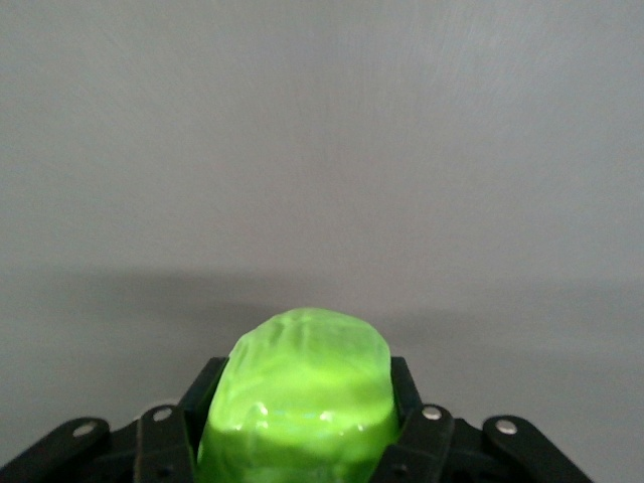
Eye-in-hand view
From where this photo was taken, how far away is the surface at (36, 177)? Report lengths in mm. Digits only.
252
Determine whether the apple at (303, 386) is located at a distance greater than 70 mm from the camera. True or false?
true
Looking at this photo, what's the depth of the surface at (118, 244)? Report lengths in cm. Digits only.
25.9
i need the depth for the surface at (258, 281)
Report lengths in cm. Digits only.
26.1
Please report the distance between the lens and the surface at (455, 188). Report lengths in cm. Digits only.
24.6
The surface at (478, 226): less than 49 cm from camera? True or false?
true
